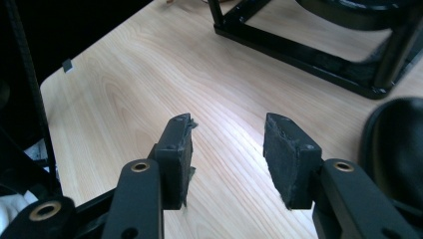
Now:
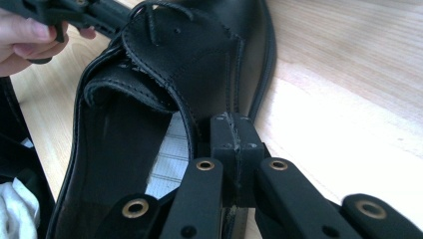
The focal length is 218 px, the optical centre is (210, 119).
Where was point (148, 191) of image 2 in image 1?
hidden
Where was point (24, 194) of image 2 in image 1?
hidden
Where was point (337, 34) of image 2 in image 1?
[315, 116]
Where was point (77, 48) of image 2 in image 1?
[110, 87]
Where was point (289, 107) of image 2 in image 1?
hidden
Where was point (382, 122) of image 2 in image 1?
hidden
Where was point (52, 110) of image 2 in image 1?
[79, 135]
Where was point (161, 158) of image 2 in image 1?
hidden
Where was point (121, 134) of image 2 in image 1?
hidden
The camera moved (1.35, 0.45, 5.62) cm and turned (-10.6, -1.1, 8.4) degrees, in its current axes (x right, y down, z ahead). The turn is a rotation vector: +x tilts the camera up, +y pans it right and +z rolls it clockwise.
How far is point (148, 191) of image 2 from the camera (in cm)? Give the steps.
Match in image 1: hidden, so can't triangulate
Depth by eye ≈ 19.3 cm
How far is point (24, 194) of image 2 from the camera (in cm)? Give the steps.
Match in image 1: hidden, so can't triangulate
Depth by eye ≈ 26.3 cm
